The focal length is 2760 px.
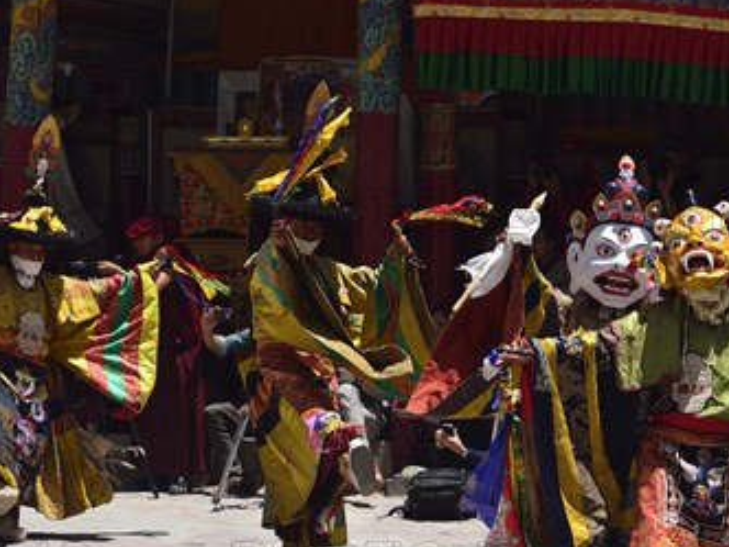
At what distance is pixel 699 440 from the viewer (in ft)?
33.2

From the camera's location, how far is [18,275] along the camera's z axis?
13.3 m

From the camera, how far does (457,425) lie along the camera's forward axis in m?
15.4

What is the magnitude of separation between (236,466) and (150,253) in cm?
131

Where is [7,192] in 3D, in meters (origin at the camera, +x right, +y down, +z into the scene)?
(-2.15, -0.49, 16.71)

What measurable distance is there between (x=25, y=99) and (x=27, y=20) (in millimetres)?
476

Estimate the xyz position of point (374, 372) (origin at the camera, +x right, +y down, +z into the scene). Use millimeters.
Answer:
(44, 441, 12332)

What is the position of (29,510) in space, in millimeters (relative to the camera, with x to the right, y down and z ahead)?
(-1804, 1278, 14951)

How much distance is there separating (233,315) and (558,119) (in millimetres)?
4607

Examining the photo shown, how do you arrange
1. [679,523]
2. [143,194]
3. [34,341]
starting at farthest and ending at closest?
[143,194], [34,341], [679,523]

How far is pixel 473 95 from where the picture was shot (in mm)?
16800

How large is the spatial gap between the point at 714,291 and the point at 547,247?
5722mm

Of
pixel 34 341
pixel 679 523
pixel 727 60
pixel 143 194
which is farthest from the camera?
pixel 143 194

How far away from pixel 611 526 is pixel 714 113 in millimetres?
8299

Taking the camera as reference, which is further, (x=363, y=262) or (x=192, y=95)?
(x=192, y=95)

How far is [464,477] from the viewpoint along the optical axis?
14.6 meters

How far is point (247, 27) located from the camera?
1831 centimetres

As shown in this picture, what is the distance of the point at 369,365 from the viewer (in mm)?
12349

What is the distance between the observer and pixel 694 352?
10.2 m

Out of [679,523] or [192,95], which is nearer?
[679,523]

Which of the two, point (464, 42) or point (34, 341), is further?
point (464, 42)

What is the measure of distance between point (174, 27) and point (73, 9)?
129cm

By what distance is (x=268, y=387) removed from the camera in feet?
40.7
